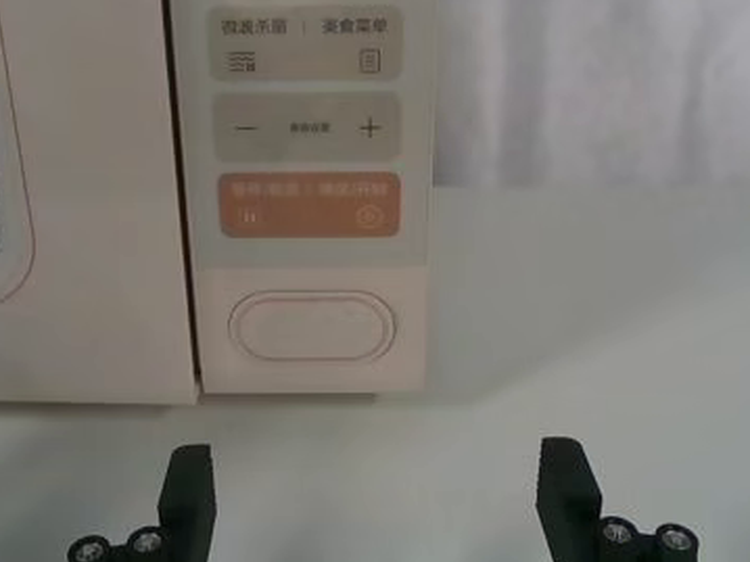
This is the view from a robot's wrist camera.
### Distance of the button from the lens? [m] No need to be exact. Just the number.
0.29

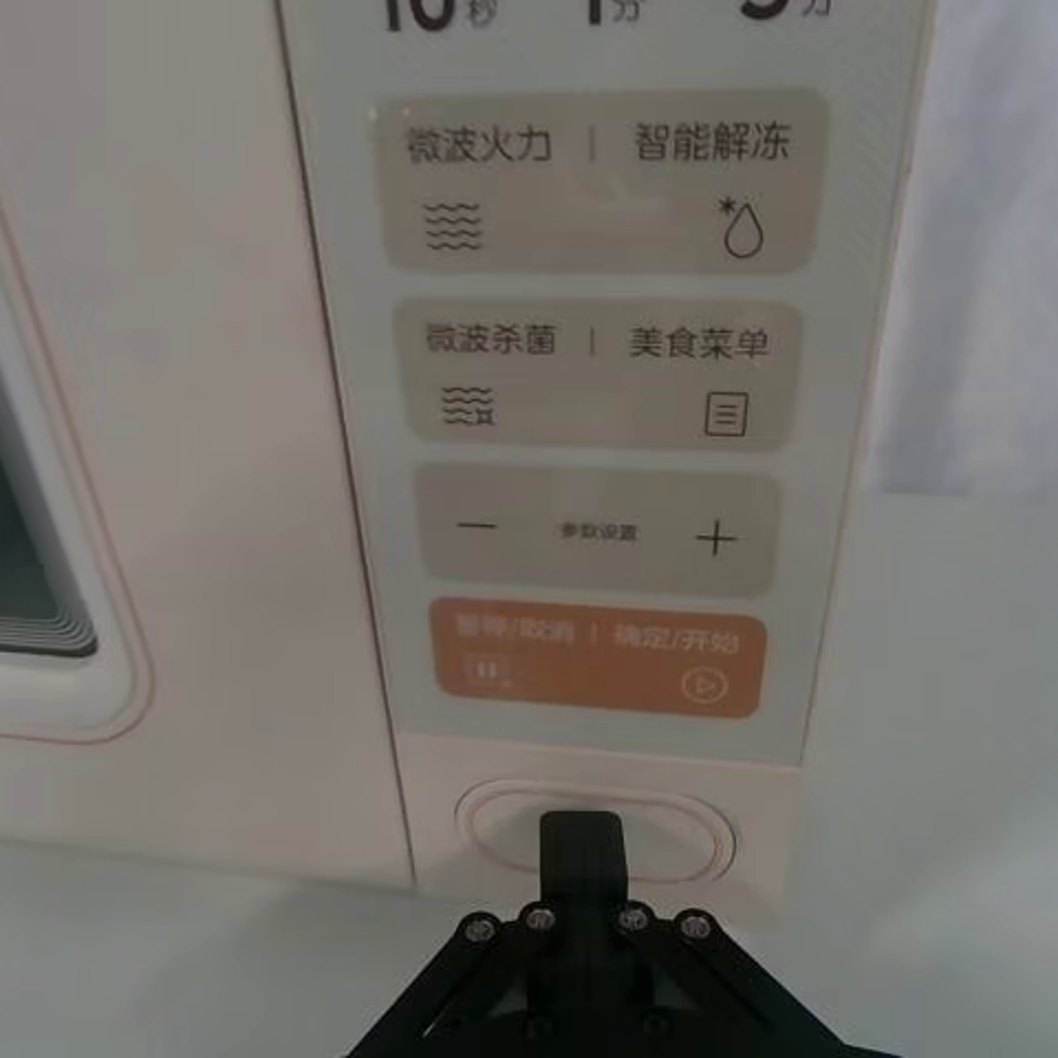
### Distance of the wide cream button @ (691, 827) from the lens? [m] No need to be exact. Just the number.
0.17

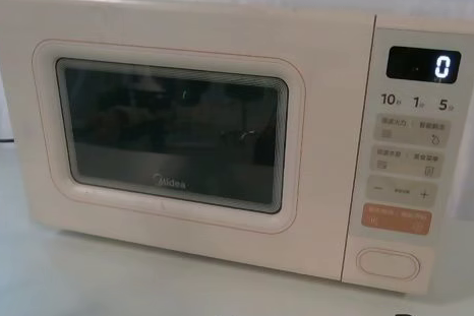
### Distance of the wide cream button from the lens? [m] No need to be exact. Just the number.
0.37

